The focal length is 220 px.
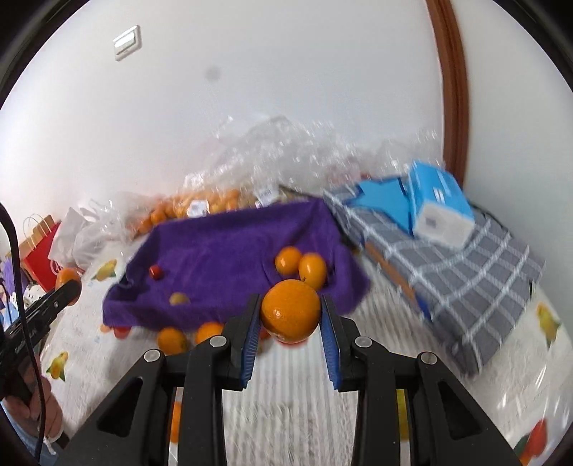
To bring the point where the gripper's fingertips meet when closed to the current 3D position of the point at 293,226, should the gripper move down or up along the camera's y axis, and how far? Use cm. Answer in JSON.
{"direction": "up", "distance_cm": 6.4}

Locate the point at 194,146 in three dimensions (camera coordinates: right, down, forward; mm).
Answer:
(-232, -235, 460)

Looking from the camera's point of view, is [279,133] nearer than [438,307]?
No

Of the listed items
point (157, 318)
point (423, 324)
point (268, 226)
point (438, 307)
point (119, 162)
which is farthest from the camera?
point (119, 162)

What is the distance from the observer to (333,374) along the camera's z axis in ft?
0.23

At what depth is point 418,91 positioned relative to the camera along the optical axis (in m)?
0.38

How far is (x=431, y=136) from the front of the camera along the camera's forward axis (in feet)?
1.45

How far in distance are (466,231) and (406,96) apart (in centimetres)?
38.2

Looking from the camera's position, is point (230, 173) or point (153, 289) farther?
point (230, 173)

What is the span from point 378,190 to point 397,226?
0.09 metres

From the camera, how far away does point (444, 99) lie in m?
0.38

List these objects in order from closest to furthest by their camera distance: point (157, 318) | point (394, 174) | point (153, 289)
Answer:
1. point (157, 318)
2. point (153, 289)
3. point (394, 174)

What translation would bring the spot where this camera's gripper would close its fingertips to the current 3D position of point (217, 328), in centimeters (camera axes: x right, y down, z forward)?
(-7.3, 4.7, 6.8)

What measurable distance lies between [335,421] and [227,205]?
40.5cm

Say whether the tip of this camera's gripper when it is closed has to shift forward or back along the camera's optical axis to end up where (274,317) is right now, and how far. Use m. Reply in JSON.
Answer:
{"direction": "back", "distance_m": 0.030}

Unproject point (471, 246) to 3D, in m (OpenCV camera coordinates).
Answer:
(0.266, 0.004, 0.244)

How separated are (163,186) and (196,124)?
0.639 feet

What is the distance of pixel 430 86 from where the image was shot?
0.37 meters

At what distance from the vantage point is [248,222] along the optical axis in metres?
0.38

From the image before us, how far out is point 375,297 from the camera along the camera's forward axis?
9.25 inches

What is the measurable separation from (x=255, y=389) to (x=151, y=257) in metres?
0.30

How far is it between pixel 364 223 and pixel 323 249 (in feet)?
0.21

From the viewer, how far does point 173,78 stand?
354 millimetres

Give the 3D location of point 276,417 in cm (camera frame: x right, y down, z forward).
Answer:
(-1.2, 14.8, 14.6)

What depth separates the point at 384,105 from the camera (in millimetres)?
413

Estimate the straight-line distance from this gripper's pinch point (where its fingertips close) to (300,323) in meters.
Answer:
0.03

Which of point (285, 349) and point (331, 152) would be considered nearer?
point (285, 349)
